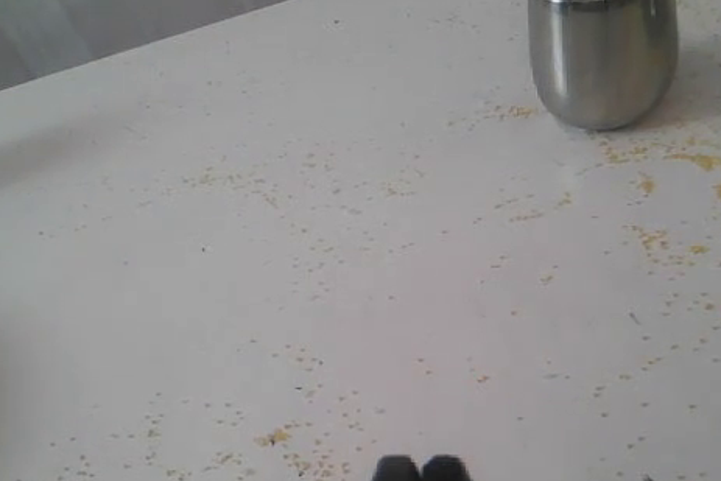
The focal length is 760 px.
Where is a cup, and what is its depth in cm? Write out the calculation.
Pixel: (601, 42)
Edge pixels: (530, 50), (678, 50)
Size in the image = 678 - 530 = 148 px
True size ≈ 7.2 cm
Distance from the camera = focal length × true size / size in the image = 760 × 7.2 / 148 = 37.0 cm
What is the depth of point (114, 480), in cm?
31.2
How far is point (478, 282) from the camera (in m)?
0.347
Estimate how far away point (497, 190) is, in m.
0.394
